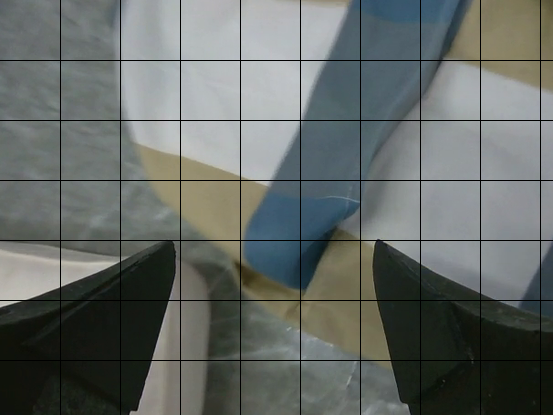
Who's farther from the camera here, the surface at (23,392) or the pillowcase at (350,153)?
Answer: the pillowcase at (350,153)
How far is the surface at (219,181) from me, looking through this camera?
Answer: ~24.3 cm
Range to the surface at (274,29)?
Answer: ~26.8 cm
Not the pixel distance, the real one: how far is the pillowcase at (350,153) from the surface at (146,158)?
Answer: ~15.5 cm
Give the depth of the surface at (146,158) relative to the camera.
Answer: ~27.0 cm
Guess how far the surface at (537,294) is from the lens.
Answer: ~17.7 cm
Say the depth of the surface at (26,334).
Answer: ~6.6 cm
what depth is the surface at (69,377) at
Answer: ~7.9 cm
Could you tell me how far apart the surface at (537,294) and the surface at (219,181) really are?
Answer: ~19.3 cm
